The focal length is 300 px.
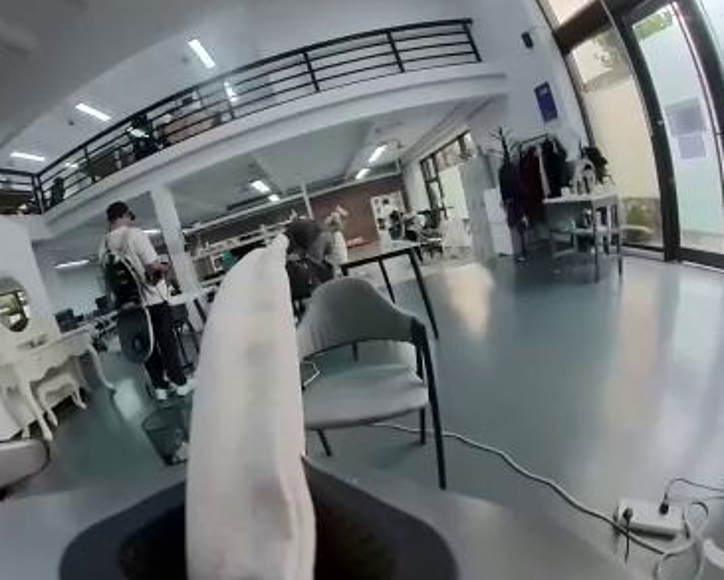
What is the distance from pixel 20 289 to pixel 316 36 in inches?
203.49

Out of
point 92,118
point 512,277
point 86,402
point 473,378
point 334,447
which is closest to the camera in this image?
point 334,447

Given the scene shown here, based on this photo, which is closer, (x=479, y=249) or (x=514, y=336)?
(x=514, y=336)

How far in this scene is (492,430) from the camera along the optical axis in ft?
4.160

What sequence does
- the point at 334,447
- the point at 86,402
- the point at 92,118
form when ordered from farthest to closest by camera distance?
the point at 92,118, the point at 86,402, the point at 334,447

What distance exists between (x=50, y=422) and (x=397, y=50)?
249.69 inches

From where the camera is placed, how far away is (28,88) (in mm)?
2503

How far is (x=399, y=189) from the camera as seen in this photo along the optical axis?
22.426 feet

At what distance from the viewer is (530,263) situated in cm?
400.5

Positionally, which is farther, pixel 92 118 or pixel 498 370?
pixel 92 118

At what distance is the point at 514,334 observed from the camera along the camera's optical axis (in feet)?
7.072

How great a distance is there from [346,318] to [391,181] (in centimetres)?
616.0

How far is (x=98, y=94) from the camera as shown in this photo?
4.258m

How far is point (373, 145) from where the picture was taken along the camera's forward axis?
570.4cm

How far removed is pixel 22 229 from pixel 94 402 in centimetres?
213.9

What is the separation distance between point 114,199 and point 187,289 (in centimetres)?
190.7

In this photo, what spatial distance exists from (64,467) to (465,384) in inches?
102.04

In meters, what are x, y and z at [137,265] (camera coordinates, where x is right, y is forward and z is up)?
(-1.579, 1.750, 0.205)

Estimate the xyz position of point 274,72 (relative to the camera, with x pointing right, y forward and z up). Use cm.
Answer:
(-107.6, 373.5, 318.3)

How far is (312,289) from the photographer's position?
290.6 cm

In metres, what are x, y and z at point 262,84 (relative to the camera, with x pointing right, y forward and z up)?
(-1.276, 3.792, 3.052)

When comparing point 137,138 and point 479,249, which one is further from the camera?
point 479,249

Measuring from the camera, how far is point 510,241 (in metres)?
4.467
